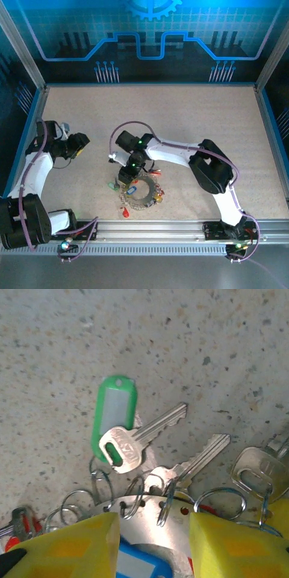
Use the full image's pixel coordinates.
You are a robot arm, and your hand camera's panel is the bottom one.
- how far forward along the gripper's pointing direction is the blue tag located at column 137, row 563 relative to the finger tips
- 0.021 meters
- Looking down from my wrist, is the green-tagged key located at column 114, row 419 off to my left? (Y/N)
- Y
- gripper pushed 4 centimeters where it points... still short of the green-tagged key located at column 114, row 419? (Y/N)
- Y
